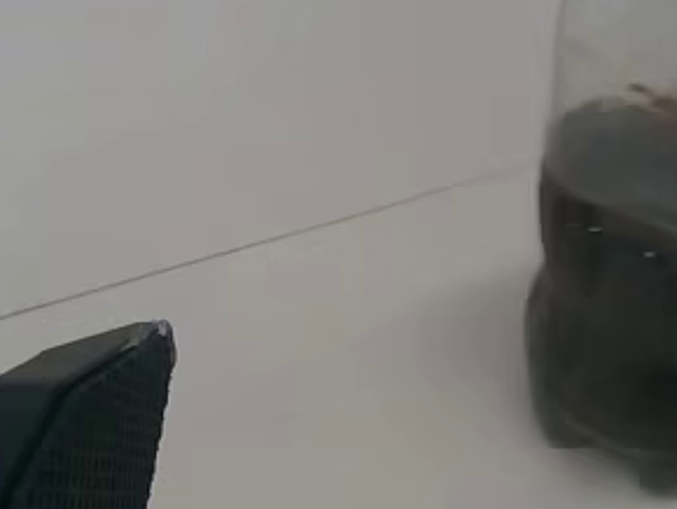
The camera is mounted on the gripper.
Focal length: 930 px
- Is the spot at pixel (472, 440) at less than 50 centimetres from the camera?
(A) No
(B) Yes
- (B)
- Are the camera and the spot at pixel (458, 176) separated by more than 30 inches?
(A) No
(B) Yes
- (A)
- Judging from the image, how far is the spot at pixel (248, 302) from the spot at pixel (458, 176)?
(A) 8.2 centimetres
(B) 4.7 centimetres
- (A)
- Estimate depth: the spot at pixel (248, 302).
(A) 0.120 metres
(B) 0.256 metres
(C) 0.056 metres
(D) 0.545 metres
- (B)
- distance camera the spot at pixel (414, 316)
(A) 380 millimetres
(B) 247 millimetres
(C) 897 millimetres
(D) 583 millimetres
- (B)
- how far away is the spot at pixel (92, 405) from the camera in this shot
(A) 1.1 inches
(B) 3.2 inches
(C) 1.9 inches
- (B)
